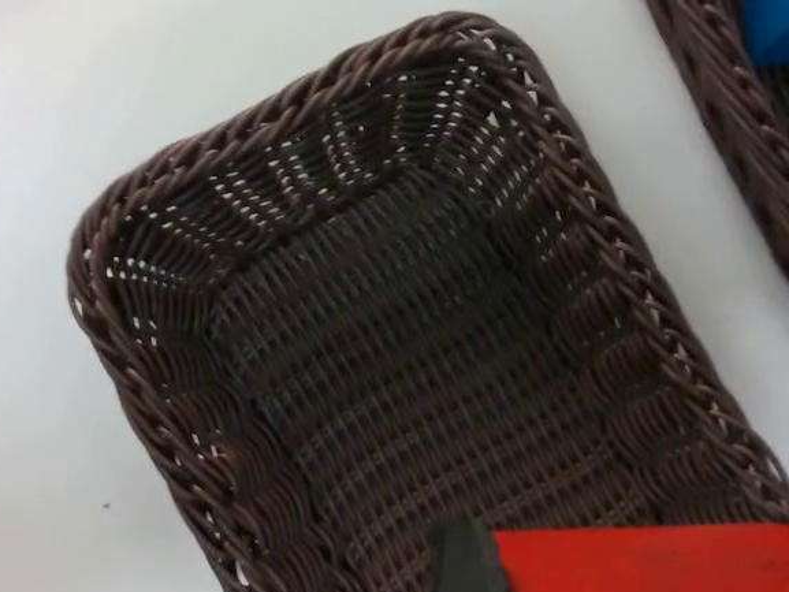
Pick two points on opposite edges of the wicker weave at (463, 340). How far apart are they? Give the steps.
Actual size ~ 19.2 cm
Opposite edges: (177, 500), (640, 242)
Size in the image = sqrt((640 - 177)**2 + (500 - 242)**2) = 530 px
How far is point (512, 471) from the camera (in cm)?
35.0
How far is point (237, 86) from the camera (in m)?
0.371
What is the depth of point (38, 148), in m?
0.368
